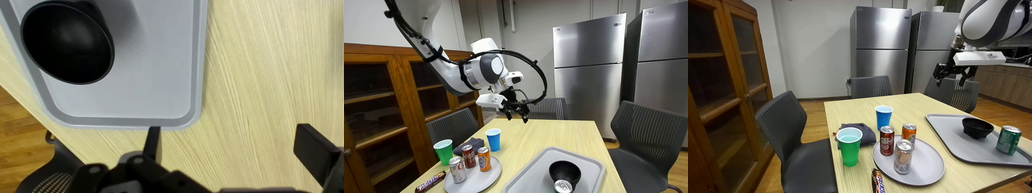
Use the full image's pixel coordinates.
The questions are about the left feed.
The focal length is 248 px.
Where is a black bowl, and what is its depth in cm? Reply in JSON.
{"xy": [70, 45], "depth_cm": 38.3}
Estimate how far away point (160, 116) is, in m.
0.500
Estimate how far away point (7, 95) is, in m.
1.412
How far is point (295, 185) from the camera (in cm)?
65.2
